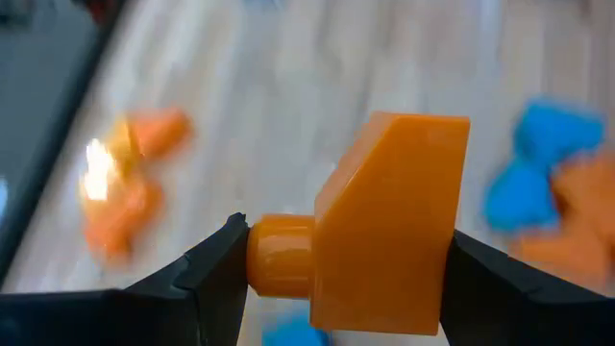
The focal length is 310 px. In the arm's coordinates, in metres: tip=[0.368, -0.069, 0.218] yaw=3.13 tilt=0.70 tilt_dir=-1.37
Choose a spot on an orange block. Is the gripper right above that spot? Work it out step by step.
Orange block: pixel (385, 221)
Going straight down, the gripper lands at: (339, 230)
Gap right in the picture ≈ 0.015 m
Gap up in the picture ≈ -0.002 m
Picture right, in the arm's axes = (cos(yaw), sin(yaw)) = (cos(3.13), sin(3.13)) = (-1.000, 0.012)
Picture up, in the arm's axes = (-sin(yaw), cos(yaw)) = (-0.012, -1.000)
Move = gap right · picture right + gap up · picture up = 0.015 · (-1.000, 0.012) + (-0.002) · (-0.012, -1.000) = (-0.015, 0.002) m
New position = tip + move = (0.368, -0.069) + (-0.015, 0.002) = (0.353, -0.067) m
Length of the move = √((-0.015)² + 0.002²) = 0.015 m
Lined up (within 0.02 m)? 0.015 < 0.02, so yes
